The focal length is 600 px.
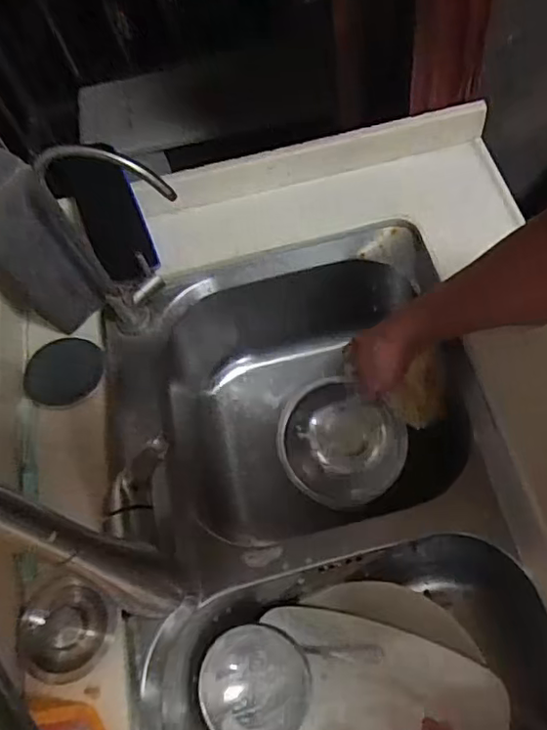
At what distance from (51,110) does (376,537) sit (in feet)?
4.696

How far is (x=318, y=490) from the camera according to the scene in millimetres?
743

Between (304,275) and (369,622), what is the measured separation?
16.43 inches

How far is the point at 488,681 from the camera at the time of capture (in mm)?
539

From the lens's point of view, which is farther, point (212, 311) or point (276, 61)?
point (276, 61)

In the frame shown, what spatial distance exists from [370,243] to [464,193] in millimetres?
140

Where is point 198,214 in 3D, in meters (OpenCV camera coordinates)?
(-0.092, -0.192, 0.773)

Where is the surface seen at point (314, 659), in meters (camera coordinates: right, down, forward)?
(0.046, 0.319, 0.658)

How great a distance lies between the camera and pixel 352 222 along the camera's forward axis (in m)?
0.746

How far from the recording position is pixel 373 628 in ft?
2.074

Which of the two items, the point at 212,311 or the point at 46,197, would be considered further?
the point at 212,311

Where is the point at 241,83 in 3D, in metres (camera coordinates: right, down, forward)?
(-0.063, -0.592, 1.267)

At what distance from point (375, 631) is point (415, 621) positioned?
5.0cm

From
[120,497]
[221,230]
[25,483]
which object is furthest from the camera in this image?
[221,230]

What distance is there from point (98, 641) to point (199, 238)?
0.452 m

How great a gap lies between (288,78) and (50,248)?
0.840 metres

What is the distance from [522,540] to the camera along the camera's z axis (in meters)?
0.554

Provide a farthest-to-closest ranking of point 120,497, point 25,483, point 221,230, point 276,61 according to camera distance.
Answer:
point 276,61
point 221,230
point 25,483
point 120,497

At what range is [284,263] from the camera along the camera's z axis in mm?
757

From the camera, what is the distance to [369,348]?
0.629 meters

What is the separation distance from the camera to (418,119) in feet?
2.372

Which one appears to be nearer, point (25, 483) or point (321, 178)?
point (25, 483)

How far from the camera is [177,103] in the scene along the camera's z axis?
133.5 cm
